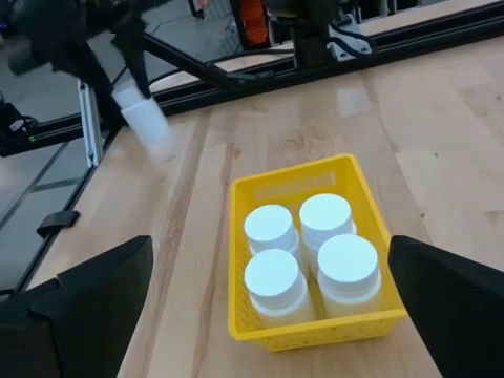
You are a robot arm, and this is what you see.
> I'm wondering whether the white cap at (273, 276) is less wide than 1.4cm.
No.
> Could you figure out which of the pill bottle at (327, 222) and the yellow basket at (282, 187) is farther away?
The yellow basket.
